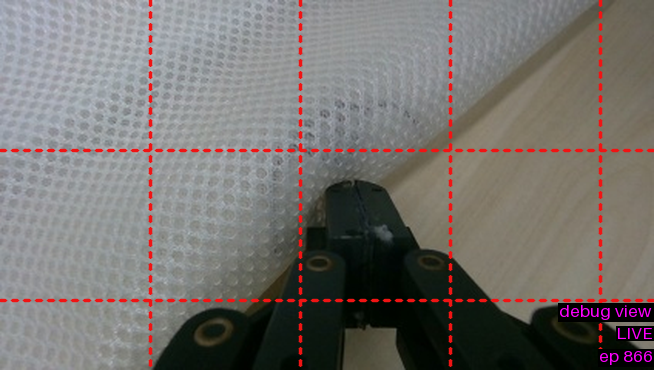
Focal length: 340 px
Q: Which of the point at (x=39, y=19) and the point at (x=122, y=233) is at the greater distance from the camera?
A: That's the point at (x=39, y=19).
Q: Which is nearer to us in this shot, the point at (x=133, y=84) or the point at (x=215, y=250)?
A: the point at (x=215, y=250)
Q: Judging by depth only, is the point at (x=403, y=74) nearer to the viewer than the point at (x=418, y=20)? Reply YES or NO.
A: YES
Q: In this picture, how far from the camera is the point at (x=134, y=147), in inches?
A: Depth: 4.2in.
